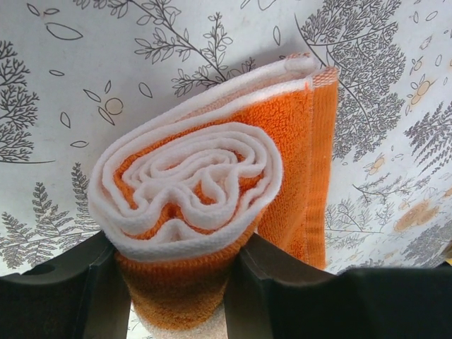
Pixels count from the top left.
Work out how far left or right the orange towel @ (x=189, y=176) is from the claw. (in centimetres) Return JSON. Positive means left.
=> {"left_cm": -0.5}
